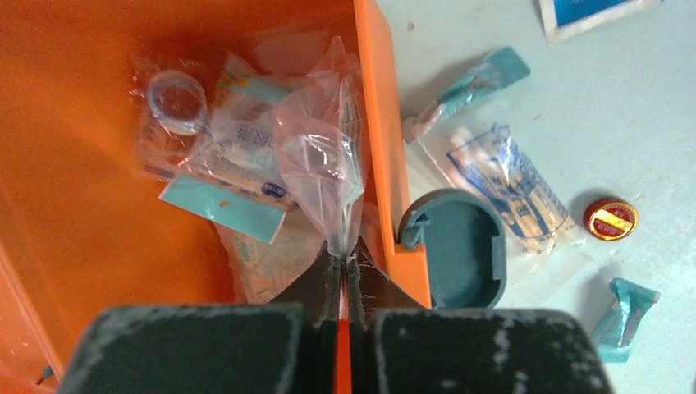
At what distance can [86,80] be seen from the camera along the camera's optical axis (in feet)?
0.563

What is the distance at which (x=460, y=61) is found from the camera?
19.5 centimetres

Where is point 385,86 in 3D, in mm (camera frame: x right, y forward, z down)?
(12, 124, -39)

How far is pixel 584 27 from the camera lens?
17.6cm

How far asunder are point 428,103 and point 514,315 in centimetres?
18.7

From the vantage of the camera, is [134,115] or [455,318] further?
[134,115]

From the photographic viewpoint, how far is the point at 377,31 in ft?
0.382

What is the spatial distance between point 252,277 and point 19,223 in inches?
4.75

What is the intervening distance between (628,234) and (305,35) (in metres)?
0.219

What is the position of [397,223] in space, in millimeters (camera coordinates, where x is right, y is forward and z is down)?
(15, 116, 9)

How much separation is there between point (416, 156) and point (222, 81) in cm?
12.4

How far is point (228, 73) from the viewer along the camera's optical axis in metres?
0.207

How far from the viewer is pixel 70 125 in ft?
0.544

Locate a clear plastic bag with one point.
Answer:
(316, 156)

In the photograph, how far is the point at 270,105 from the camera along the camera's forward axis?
195 mm

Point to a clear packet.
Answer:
[501,176]

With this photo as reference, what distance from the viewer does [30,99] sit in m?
0.150

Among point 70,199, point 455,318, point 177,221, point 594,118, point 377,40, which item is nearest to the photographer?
point 455,318

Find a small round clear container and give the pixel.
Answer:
[174, 97]

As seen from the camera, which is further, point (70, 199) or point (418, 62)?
point (418, 62)
